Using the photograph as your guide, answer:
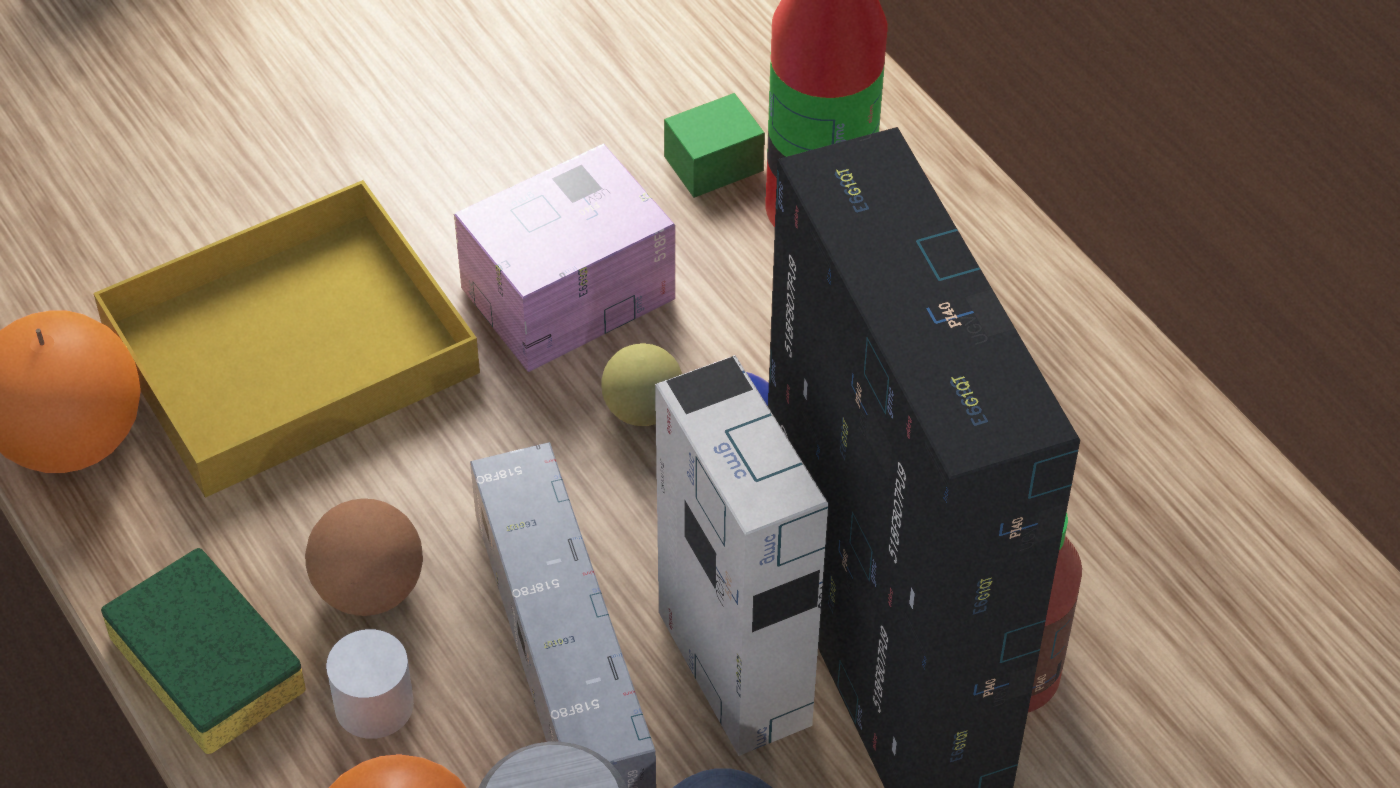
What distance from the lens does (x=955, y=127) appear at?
1506 millimetres

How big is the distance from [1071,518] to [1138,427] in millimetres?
71

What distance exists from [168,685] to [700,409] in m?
0.298

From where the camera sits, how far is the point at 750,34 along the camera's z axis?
5.096 ft

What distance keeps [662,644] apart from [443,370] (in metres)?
0.198

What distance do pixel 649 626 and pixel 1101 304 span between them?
0.320m

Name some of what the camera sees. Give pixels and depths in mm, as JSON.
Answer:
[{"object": "box", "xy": [738, 552], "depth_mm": 1124}]

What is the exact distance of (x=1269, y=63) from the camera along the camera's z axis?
2871 millimetres

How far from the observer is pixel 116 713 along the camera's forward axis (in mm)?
2350

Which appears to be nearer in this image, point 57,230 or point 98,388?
point 98,388

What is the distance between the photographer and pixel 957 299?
3.495 feet

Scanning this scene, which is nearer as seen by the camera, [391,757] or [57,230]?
[391,757]

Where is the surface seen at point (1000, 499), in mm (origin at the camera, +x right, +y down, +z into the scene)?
(118, 42, 1034)

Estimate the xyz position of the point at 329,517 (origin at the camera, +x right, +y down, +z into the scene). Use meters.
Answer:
(-0.179, 0.060, 1.269)

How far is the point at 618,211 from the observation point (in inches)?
54.41

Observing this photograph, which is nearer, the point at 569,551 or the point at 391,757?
the point at 391,757

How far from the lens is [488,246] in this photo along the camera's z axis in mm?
1366

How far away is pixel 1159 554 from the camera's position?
132.1 centimetres
